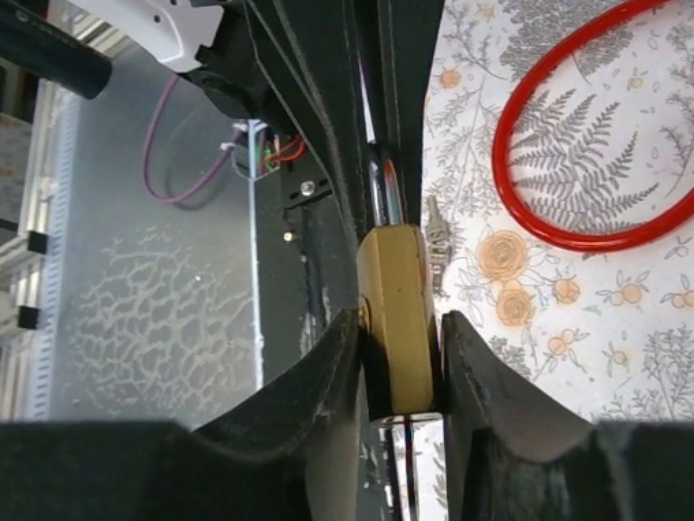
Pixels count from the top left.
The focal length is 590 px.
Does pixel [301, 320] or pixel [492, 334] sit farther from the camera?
My answer is pixel [301, 320].
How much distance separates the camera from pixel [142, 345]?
The depth is 0.662 meters.
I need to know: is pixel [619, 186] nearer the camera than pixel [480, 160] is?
Yes.
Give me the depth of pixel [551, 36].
0.460 meters or so.
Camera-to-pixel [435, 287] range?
0.465 meters, roughly.
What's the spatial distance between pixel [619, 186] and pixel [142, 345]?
Best guess: 0.508 meters.
